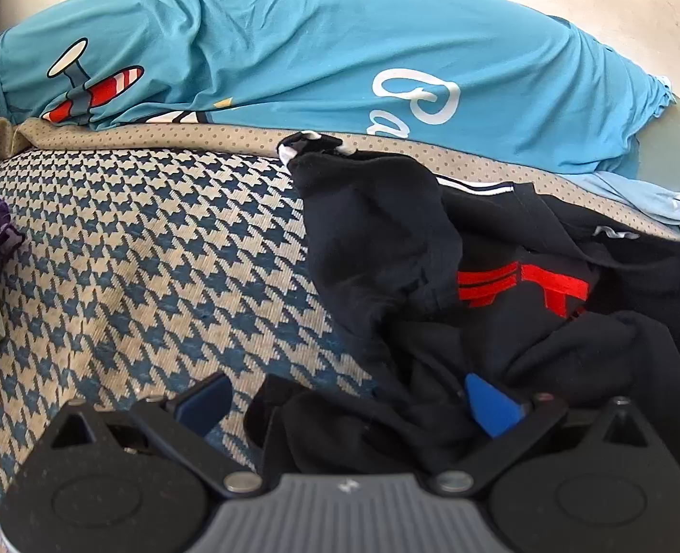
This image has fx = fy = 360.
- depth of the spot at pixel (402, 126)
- Its depth is about 29.5 cm.
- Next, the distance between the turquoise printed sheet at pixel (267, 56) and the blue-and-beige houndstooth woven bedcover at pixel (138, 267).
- That's roughly 21.4 cm.
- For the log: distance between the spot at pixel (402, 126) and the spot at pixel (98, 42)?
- It comes to 34.8 cm.
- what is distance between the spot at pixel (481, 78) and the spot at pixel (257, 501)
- 33.0 cm or so.
